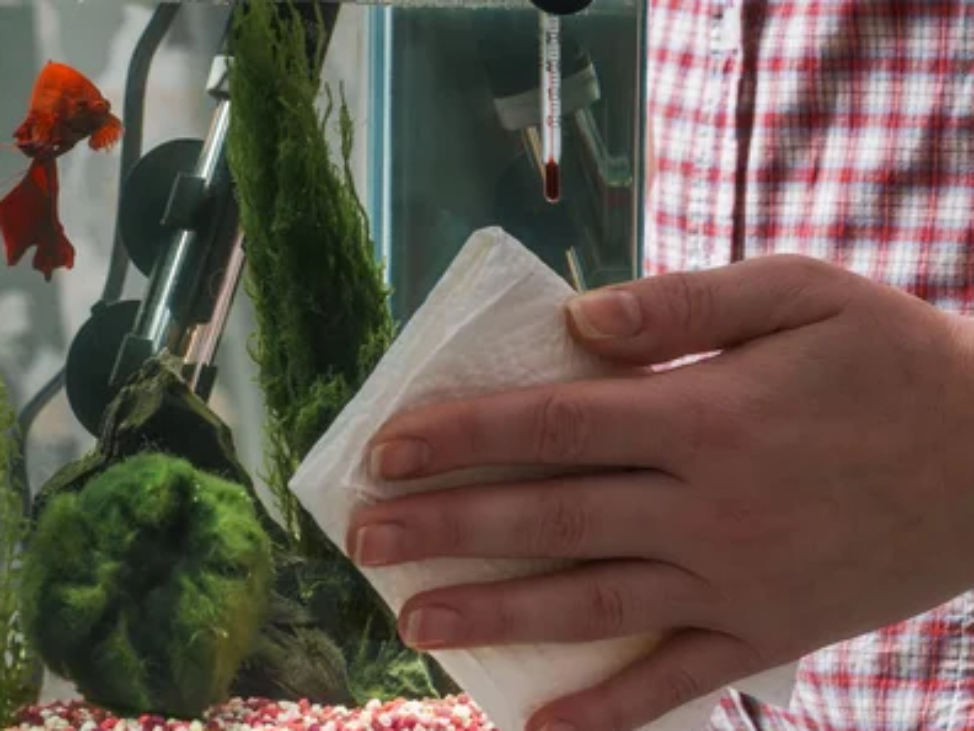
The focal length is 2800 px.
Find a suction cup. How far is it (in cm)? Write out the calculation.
Pixel: (153, 200)
Edges: (131, 262), (173, 141)
Size in pixels = √((173 - 131)² + (262 - 141)²) = 128 px
Real size ≈ 3.5 cm
Depth = focal length × real size / size in pixels = 2800 × 3.5 / 128 = 76.6 cm
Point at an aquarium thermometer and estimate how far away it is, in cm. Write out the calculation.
Pixel: (552, 104)
Edges: (549, 13), (552, 200)
Size in pixels = √((552 - 549)² + (200 - 13)²) = 187 px
Real size ≈ 5.4 cm
Depth = focal length × real size / size in pixels = 2800 × 5.4 / 187 = 80.9 cm
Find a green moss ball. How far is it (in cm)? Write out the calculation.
Pixel: (148, 587)
Edges: (106, 707), (190, 466)
Size in pixels = √((190 - 106)² + (707 - 466)²) = 255 px
Real size ≈ 6.9 cm
Depth = focal length × real size / size in pixels = 2800 × 6.9 / 255 = 75.8 cm
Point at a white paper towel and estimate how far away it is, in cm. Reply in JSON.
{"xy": [463, 363], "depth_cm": 71.7}
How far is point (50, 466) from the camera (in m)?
0.753
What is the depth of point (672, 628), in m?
0.758
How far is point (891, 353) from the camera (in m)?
0.751
